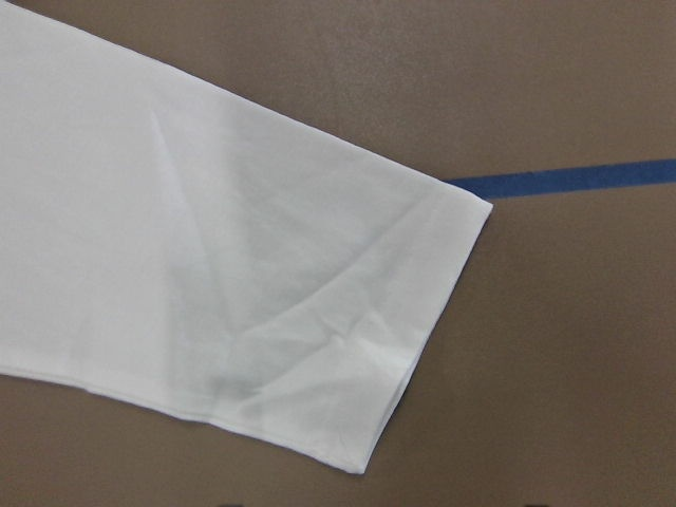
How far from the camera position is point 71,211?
0.724ft

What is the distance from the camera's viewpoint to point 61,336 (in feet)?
0.70

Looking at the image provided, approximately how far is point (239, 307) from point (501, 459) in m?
0.12

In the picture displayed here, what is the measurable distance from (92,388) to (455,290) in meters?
0.16

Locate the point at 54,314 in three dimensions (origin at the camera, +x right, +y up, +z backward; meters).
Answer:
(-0.125, -0.027, -0.214)

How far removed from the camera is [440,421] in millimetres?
199

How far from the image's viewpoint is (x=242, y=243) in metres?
0.21

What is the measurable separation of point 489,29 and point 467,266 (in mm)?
107

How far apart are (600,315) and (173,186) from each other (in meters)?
0.19

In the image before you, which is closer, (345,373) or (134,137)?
(345,373)

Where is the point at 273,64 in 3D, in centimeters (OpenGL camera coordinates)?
(-3.0, 8.6, -22.3)

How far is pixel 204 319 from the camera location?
0.21 metres

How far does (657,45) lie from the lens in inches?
8.33

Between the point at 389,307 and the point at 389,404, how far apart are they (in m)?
0.04

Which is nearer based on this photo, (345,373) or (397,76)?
(345,373)

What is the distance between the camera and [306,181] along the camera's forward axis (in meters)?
0.21

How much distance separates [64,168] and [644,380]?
266mm

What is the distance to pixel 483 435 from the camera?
7.75 inches

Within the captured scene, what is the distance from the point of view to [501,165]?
210mm

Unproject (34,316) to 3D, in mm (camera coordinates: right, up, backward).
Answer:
(-134, -28, -215)

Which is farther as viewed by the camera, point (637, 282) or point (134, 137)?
point (134, 137)
